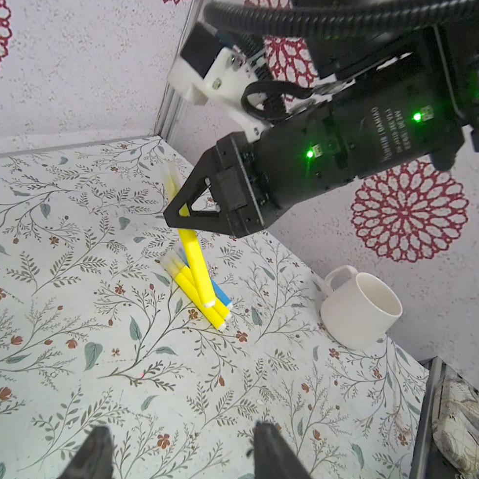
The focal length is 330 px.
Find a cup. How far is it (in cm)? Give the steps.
Location: (360, 311)
Endpoints: (326, 277), (383, 334)
Apparent size = sqrt((383 - 326)^2 + (334 - 277)^2) = 81 px
Physical size: about 13.3 cm
Distance from the camera = focal length * physical size / apparent size = 330 * 13.3 / 81 = 54.2 cm
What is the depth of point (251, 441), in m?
0.366
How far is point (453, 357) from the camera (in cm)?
60.7
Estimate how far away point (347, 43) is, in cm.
18.3
